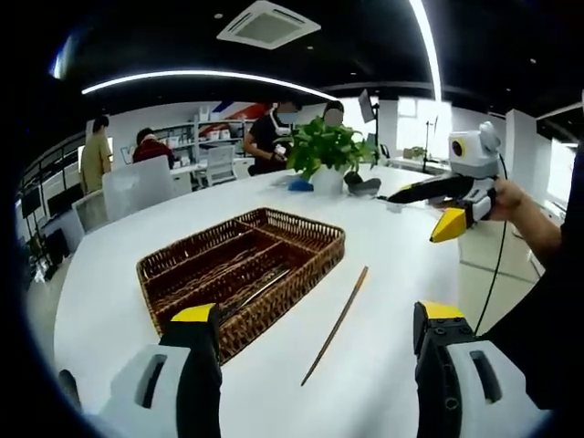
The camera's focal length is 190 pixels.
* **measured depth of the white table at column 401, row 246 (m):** 0.4
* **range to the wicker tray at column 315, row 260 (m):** 0.3
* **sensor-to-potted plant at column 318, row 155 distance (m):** 0.7
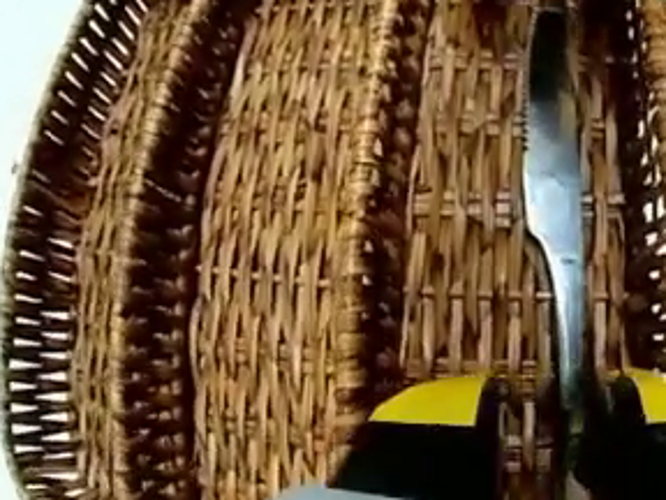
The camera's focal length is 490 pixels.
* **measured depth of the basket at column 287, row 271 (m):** 0.2
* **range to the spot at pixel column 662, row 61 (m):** 0.1
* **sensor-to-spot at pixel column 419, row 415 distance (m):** 0.1
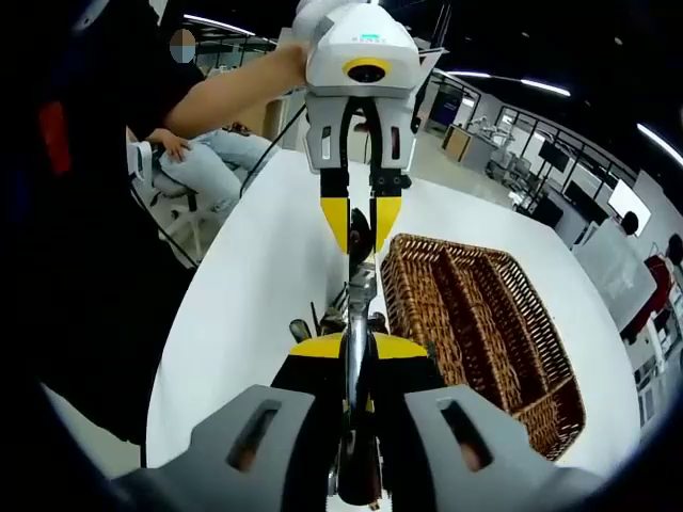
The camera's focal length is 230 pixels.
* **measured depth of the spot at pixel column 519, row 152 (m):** 4.2
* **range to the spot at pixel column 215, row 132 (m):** 0.8
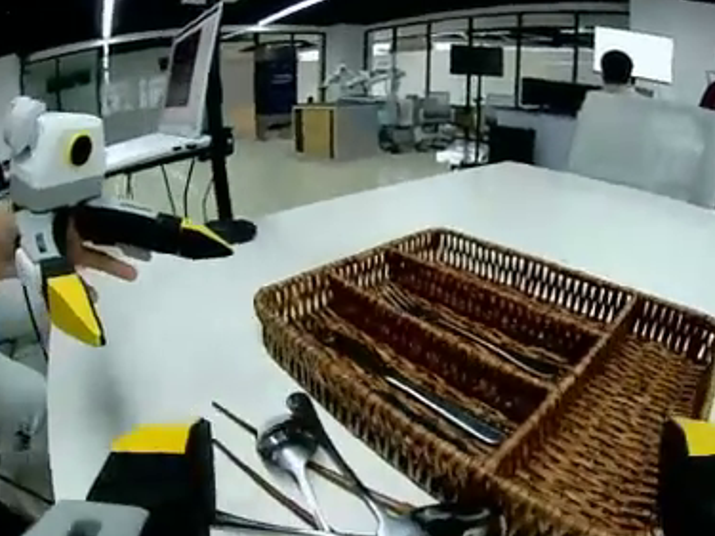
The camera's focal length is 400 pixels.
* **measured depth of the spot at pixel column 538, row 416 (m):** 0.2
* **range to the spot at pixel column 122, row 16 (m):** 4.3
